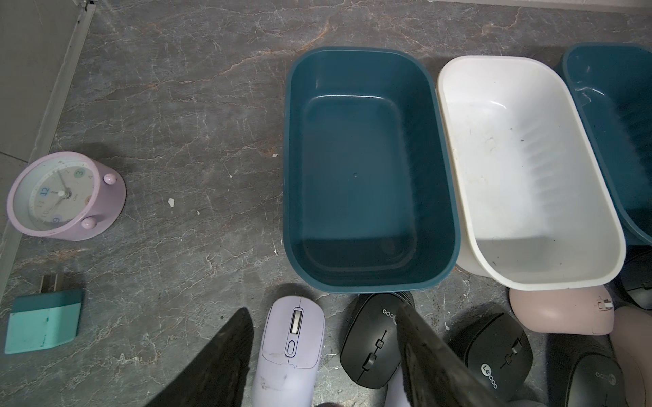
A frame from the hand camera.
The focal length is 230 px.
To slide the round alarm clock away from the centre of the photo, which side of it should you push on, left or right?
right
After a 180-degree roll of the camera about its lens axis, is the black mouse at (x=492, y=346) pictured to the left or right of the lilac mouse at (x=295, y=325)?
left
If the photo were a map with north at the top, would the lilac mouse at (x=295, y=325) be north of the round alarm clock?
no
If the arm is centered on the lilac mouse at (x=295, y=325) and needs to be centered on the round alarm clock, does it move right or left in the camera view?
left
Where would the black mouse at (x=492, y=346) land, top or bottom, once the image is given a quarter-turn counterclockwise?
top
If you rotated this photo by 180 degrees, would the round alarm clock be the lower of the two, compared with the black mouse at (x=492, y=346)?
yes
